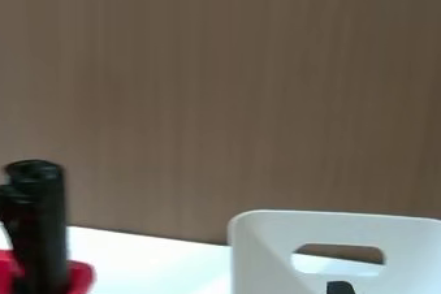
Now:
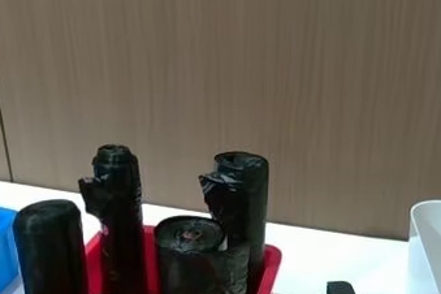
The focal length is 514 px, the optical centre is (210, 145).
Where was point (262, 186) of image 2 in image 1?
[57, 200]
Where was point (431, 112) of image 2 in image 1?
[270, 113]
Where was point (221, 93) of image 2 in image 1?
[52, 89]
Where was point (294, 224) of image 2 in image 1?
[139, 231]
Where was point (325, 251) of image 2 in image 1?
[166, 261]
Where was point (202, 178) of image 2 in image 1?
out of view
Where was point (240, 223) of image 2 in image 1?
[33, 242]
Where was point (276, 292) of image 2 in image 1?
out of view
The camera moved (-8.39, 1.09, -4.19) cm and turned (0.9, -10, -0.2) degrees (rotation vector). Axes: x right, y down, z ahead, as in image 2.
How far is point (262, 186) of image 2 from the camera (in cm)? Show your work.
In image 1: (57, 200)
Lens distortion: small
Corrected for the turn = (57, 200) rotated by (-0.9, 10, 0.2) degrees = (150, 206)
Parallax in x = 150 − 262 = -112 px
Pixels from centre = 150 − 210 = -60 px
Depth = (focal length × move right − pixels from centre × move ahead) ÷ parallax = (514 × (-8.39) − (-60) × (-4.19)) ÷ (-112) = (-4312.46 − 251.4) ÷ (-112) = -4563.86 ÷ (-112) = 40.7 cm
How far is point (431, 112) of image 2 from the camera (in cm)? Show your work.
In image 1: (270, 113)
Lens distortion: small
Corrected for the turn = (270, 113) rotated by (-0.9, 10, 0.2) degrees = (364, 120)
Parallax in x = 364 − 431 = -67 px
Pixels from centre = 364 − 210 = 154 px
Depth = (focal length × move right − pixels from centre × move ahead) ÷ parallax = (514 × (-8.39) − 154 × (-4.19)) ÷ (-67) = (-4312.46 − (-645.26)) ÷ (-67) = -3667.2 ÷ (-67) = 54.7 cm
